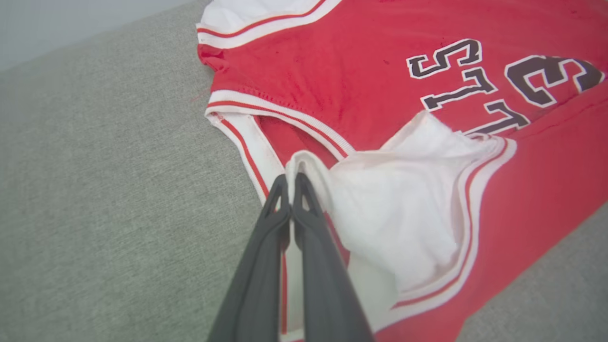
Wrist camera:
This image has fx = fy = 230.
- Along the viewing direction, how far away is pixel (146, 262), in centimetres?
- 13.0 cm
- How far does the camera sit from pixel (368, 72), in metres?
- 0.184 m
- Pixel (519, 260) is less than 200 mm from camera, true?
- yes
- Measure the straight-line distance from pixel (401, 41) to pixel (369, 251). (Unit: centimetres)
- 17.9 cm
